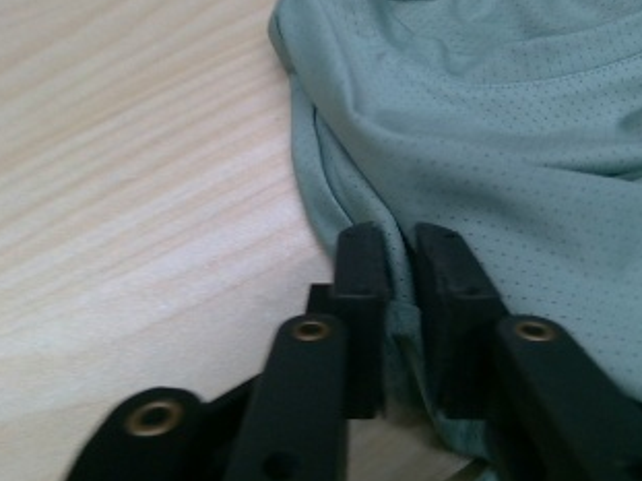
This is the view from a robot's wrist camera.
Tell me the distance from the viewpoint to the shirt at (591,147).
10.9 centimeters
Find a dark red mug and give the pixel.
There isn't a dark red mug in this view.
